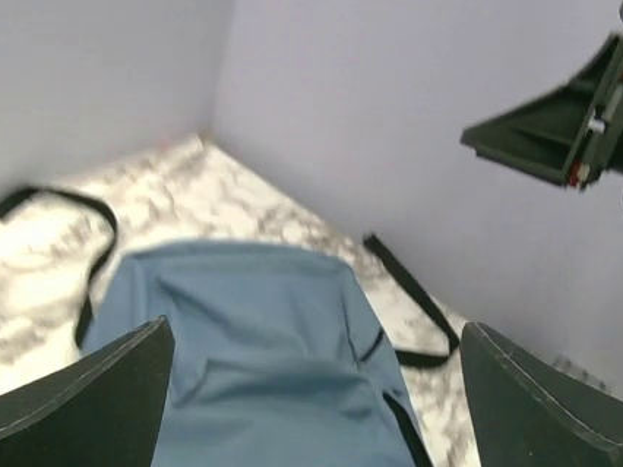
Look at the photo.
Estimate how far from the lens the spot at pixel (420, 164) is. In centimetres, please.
The depth is 89.2cm.
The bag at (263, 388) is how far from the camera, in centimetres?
The bag at (263, 388) sits about 57.8cm away.
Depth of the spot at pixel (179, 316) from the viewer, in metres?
Roughly 0.626m.
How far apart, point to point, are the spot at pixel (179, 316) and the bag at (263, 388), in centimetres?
Somewhere around 12.6cm.
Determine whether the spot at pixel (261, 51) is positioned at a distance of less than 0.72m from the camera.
no
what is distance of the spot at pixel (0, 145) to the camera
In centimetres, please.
76.5cm.
